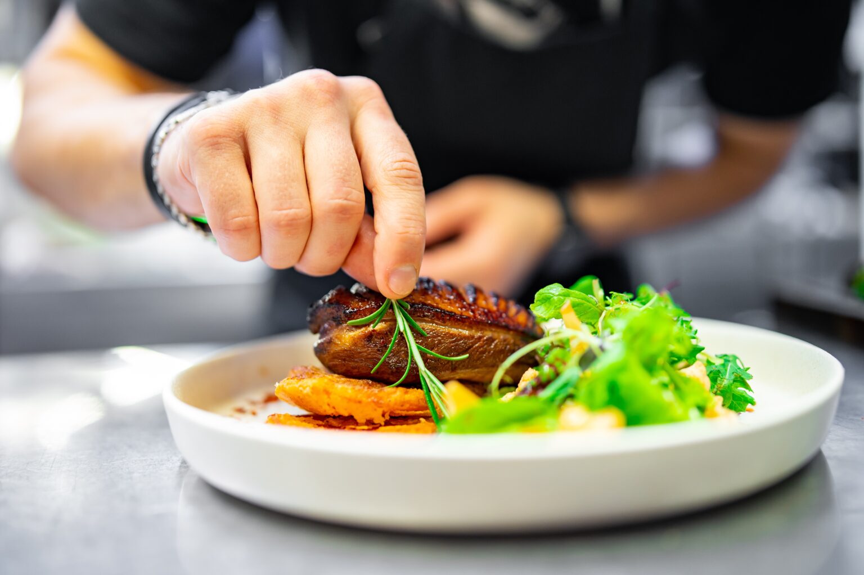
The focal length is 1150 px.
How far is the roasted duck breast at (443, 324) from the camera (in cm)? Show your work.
Endpoints: (307, 326), (542, 330)
Physical size ≈ 9.9 cm
Size in the image = √((542 - 307)² + (330 - 326)²) = 235 px
Depth = focal length · physical size / size in the image = 1150 · 9.9 / 235 = 48.4 cm
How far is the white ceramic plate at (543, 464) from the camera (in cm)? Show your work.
Endpoints: (171, 434), (838, 409)
Physical size ≈ 21.2 cm
Size in the image = √((838 - 171)² + (434 - 409)²) = 667 px
Depth = focal length · physical size / size in the image = 1150 · 21.2 / 667 = 36.6 cm
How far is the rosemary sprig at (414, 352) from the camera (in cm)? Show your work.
Endpoints: (347, 322), (447, 408)
Physical size ≈ 5.4 cm
Size in the image = √((447 - 347)² + (408 - 322)²) = 132 px
Depth = focal length · physical size / size in the image = 1150 · 5.4 / 132 = 47.0 cm
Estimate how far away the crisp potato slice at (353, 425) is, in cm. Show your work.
Endpoints: (265, 421), (435, 426)
Physical size ≈ 6.9 cm
Size in the image = √((435 - 265)² + (426 - 421)²) = 170 px
Depth = focal length · physical size / size in the image = 1150 · 6.9 / 170 = 46.7 cm
